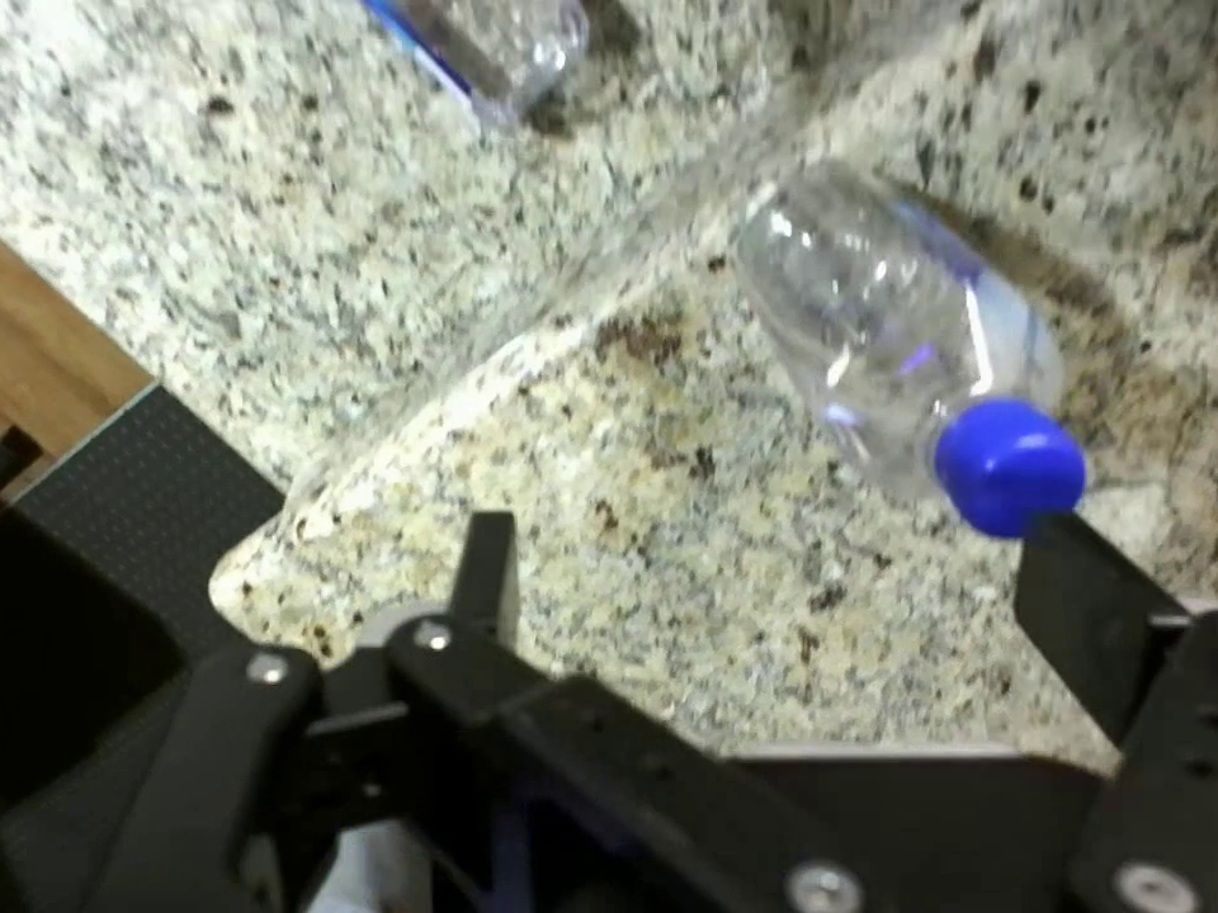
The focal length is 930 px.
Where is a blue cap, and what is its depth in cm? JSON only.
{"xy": [1009, 460], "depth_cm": 21.4}
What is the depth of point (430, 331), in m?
0.500
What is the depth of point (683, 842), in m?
0.074
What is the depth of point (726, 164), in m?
0.415
